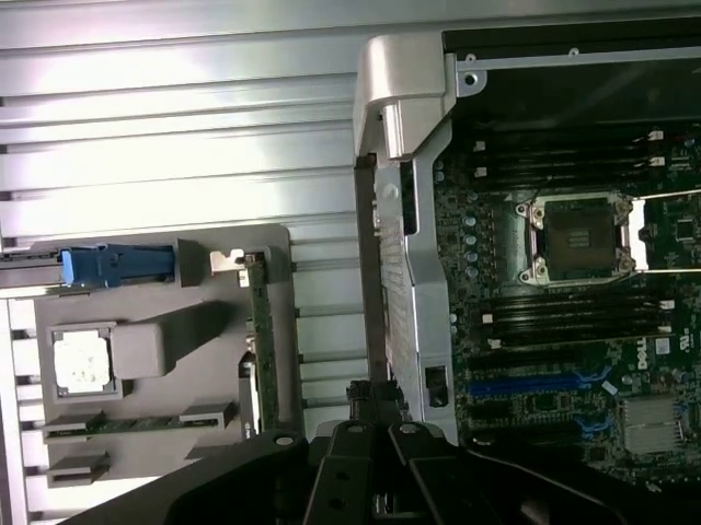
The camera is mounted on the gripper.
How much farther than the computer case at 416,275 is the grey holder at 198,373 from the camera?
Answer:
Roughly 6.5 in.
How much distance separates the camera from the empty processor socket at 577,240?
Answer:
Around 14.0 in.
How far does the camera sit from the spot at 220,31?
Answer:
About 14.3 in from the camera.
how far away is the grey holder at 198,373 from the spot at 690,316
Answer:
Roughly 16.6 in in a straight line.
